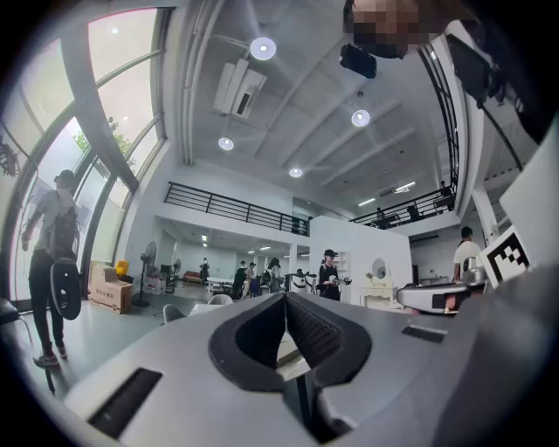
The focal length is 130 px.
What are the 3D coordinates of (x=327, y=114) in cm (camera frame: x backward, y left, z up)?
(-343.4, -153.8, 364.5)

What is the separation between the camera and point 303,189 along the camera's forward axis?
6561 millimetres

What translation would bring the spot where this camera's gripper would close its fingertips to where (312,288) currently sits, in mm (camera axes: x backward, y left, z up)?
(-4203, -1088, -2174)

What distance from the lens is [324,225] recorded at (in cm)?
524.8

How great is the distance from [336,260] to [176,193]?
6021 mm

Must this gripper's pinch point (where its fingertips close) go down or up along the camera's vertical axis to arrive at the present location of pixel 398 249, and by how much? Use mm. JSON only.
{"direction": "down", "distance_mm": 587}

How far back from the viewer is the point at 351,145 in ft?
14.797

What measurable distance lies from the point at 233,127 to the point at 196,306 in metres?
5.496

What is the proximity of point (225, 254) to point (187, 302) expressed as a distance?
434.0 cm

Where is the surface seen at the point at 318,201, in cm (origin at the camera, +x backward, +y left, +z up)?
(-686.3, -200.3, 130.6)

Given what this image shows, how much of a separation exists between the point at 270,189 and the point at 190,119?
155.26 inches

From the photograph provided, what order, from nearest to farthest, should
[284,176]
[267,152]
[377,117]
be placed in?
[377,117] → [267,152] → [284,176]

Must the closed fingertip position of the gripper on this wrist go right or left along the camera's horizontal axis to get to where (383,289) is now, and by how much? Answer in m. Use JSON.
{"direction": "right", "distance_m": 2.793}

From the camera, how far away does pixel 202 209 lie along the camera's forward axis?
4161 mm

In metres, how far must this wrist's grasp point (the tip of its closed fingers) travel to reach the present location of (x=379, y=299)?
4.432

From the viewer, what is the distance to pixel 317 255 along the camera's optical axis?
203.68 inches

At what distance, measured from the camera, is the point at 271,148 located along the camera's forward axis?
5.114 metres

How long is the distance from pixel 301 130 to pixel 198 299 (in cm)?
708.7

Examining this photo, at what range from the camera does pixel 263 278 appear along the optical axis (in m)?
3.015

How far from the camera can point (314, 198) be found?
675.9cm

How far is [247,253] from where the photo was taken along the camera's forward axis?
314.75 inches

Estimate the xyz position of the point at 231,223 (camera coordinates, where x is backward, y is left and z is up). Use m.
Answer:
(-4.361, 1.690, 0.052)

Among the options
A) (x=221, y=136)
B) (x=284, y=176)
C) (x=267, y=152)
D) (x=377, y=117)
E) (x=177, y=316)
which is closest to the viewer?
(x=177, y=316)

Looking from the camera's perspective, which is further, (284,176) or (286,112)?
(284,176)

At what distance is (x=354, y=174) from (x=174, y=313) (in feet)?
24.659

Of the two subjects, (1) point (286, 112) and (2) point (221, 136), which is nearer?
(1) point (286, 112)

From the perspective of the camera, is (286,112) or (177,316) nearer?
(177,316)
